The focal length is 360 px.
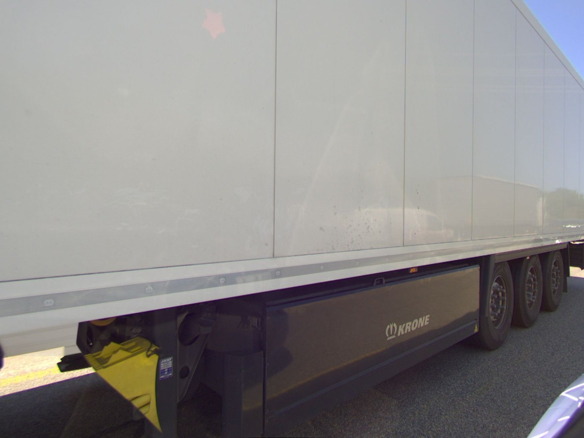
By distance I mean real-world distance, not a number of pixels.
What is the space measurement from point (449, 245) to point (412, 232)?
50 cm

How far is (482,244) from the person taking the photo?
3.57 meters

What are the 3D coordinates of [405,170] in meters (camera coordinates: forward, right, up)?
(2.63, 0.82, 0.34)

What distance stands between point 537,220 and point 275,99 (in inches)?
183

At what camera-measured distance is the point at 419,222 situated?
2.77m

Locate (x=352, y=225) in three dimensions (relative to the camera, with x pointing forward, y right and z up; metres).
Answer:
(2.22, 0.37, -0.04)

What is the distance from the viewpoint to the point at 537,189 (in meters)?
4.74

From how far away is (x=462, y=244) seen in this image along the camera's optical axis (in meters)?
3.13

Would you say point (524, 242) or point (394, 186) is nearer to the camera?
point (394, 186)

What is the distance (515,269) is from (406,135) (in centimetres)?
330

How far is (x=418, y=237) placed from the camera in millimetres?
2759

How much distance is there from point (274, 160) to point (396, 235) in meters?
1.29

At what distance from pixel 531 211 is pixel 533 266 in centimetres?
78

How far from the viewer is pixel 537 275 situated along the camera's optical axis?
5219mm

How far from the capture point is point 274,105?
4.88 feet

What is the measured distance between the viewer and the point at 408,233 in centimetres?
264

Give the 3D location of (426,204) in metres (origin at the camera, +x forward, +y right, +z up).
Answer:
(2.80, 1.03, 0.11)

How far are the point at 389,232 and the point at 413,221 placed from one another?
33 cm

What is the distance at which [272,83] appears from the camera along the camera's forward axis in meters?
1.41
